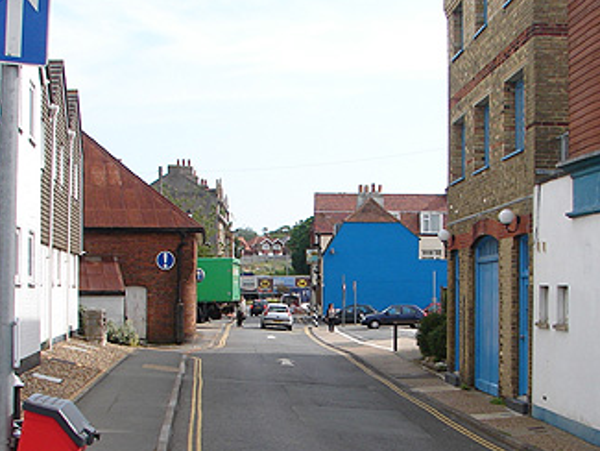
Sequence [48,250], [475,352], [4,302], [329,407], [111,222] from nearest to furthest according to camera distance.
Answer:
[4,302], [329,407], [475,352], [48,250], [111,222]

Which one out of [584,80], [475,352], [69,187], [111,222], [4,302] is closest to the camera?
[4,302]

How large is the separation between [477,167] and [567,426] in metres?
7.56

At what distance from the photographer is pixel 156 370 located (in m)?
24.6

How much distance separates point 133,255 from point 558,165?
2634 centimetres

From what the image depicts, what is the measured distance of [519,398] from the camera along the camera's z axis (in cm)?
1852

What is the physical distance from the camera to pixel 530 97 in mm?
17871

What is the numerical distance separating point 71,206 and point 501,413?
18381 mm

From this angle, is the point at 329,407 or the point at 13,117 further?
the point at 329,407

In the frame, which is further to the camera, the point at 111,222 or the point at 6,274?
the point at 111,222

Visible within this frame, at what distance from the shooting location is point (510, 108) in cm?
1969

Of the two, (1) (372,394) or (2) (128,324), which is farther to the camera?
(2) (128,324)

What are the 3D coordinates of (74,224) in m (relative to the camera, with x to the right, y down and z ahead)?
(-7.54, -0.02, 33.39)

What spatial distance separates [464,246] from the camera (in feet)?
74.0

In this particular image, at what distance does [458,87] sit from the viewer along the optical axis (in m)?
23.7

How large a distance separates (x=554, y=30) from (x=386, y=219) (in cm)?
5482

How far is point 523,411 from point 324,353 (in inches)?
612

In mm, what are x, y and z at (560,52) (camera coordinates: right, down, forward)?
(4608, -3044, 17956)

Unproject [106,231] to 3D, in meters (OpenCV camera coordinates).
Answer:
(-7.79, 0.27, 40.07)

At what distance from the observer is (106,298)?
3671 cm

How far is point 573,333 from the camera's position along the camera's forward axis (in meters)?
15.6

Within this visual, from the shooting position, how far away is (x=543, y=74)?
17.8 metres

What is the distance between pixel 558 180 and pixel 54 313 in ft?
51.3
